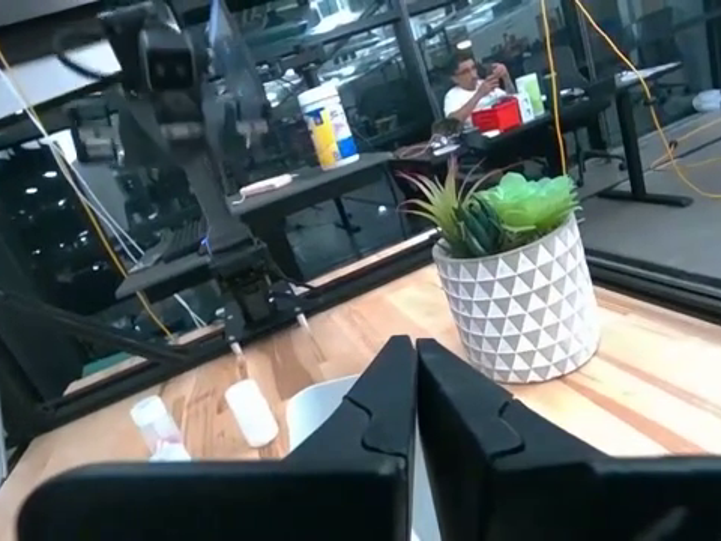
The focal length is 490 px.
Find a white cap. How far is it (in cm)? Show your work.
Pixel: (247, 400)
Endpoints: (237, 382), (268, 444)
Apparent size = sqrt((268 - 237)^2 + (444 - 382)^2) = 69 px
True size ≈ 7.0 cm
Depth = focal length * true size / apparent size = 490 * 7.0 / 69 = 49.7 cm
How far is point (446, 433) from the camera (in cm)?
7.6
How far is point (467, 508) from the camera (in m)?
0.067
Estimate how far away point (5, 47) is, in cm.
272.5
